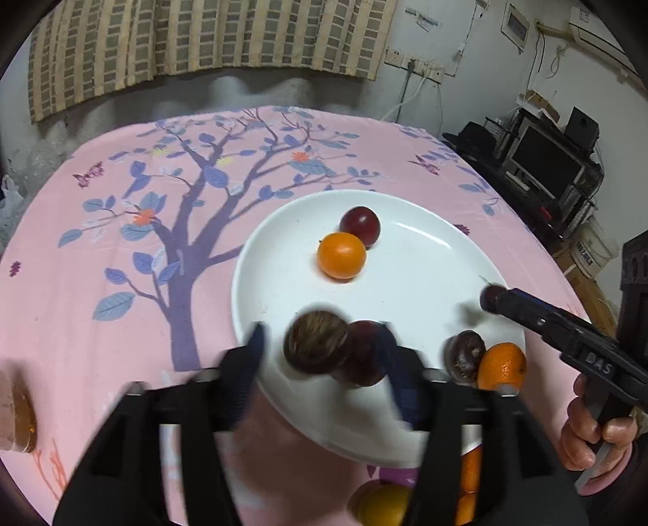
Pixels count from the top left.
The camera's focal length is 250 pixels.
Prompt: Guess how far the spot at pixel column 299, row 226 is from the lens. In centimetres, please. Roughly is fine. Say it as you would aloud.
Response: twenty-two centimetres

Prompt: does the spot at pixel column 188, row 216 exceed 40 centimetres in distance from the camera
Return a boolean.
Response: false

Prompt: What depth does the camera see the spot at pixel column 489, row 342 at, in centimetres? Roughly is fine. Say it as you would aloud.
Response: nineteen centimetres

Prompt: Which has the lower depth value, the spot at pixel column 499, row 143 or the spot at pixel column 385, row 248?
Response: the spot at pixel column 385, row 248

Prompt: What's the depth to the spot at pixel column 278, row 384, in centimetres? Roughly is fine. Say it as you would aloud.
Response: thirteen centimetres

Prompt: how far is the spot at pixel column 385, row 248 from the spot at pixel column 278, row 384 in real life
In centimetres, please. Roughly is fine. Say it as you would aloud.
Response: seventeen centimetres

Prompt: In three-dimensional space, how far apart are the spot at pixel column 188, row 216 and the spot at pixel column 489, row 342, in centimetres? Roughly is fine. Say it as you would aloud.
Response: thirty-three centimetres

